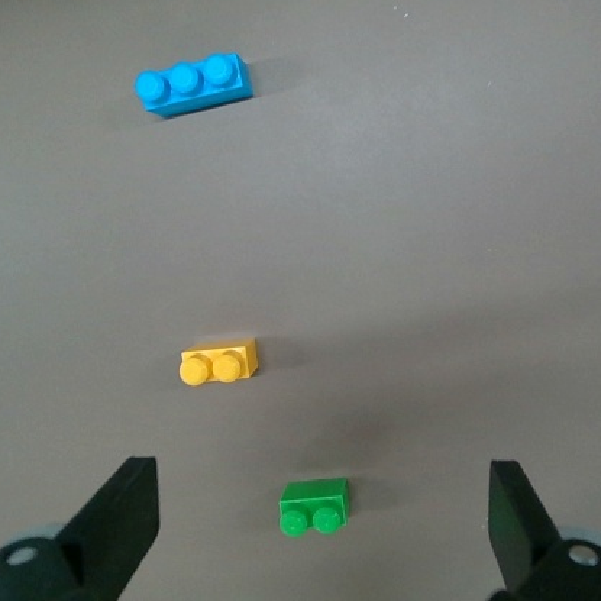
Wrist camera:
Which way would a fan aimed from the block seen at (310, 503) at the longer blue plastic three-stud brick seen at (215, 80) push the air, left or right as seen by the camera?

left

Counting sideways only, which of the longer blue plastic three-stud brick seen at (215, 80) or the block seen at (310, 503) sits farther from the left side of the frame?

the block

